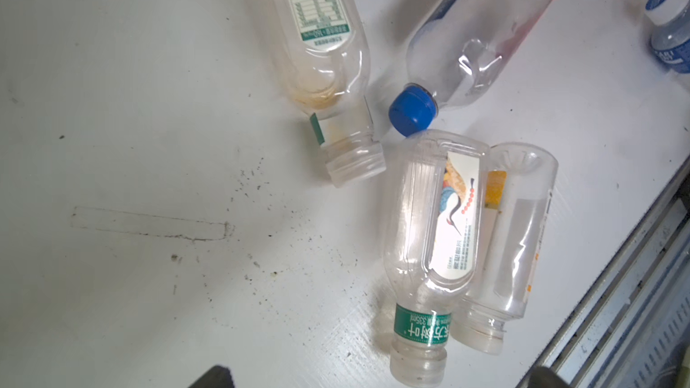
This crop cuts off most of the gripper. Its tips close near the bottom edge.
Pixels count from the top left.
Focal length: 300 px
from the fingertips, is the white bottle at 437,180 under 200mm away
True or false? True
